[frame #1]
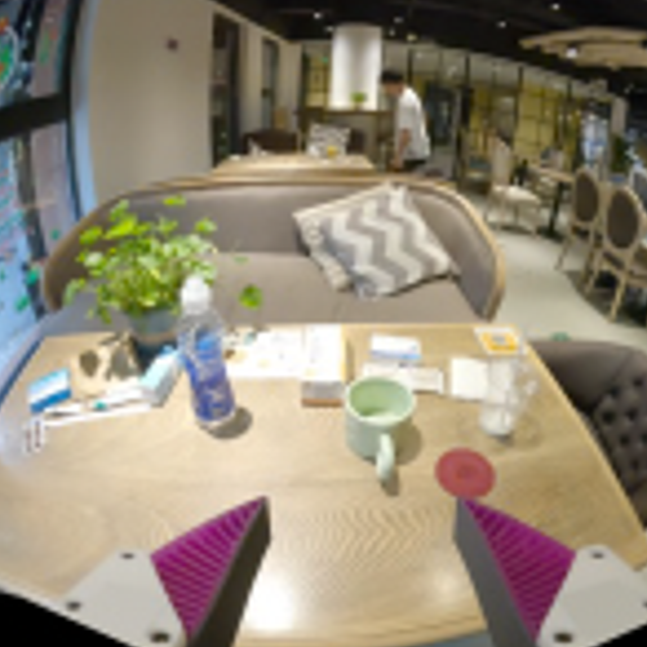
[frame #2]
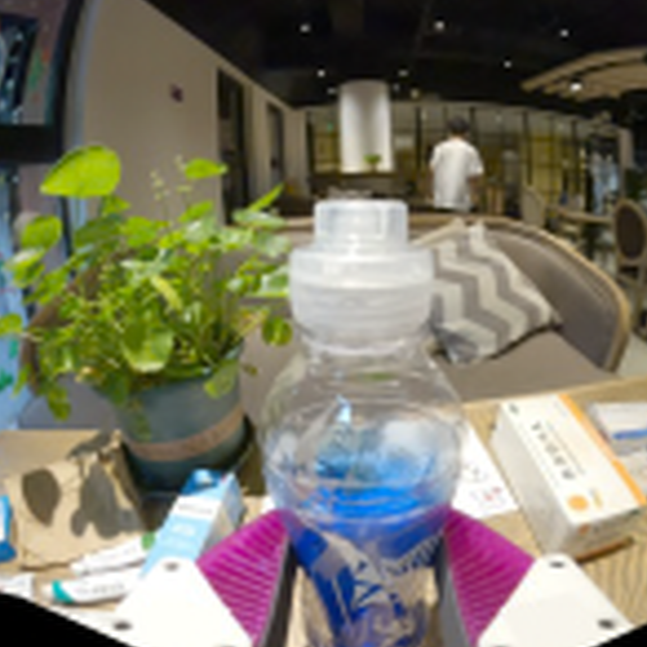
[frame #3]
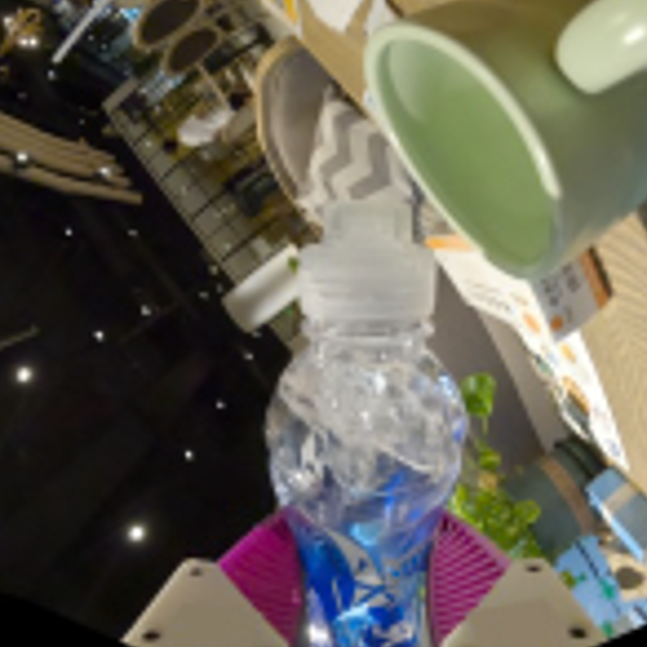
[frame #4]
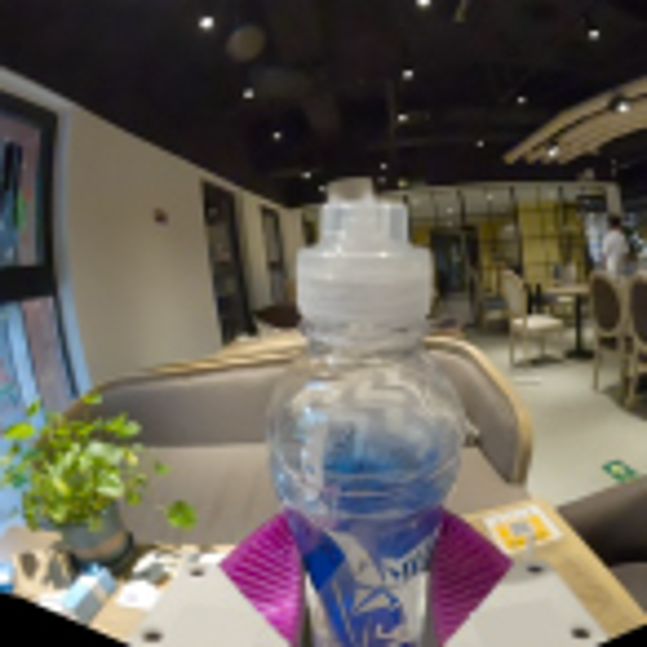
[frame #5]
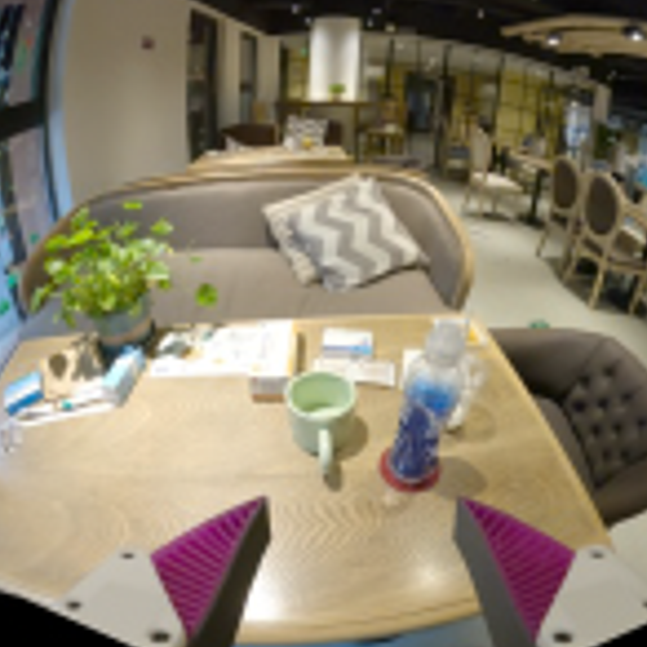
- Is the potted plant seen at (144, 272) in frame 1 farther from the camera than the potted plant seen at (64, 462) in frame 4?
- Yes
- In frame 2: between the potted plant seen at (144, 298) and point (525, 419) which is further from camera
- Point (525, 419)
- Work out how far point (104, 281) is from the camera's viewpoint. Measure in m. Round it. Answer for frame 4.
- Around 2.1 meters
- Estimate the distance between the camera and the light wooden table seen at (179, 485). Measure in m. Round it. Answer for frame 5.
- Around 0.5 meters
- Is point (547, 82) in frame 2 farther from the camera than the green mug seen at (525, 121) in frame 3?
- Yes
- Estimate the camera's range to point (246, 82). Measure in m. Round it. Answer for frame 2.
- Around 3.9 meters
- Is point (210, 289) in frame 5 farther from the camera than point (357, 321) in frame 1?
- No
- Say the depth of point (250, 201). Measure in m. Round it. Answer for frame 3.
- Around 6.1 meters
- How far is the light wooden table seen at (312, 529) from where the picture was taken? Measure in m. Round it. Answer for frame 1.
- Around 0.4 meters
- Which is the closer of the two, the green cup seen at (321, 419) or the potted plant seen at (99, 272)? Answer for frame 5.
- The green cup
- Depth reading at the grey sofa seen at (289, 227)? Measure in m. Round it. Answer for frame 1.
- Around 1.7 meters
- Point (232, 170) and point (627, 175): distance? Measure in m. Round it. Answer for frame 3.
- Around 6.7 meters
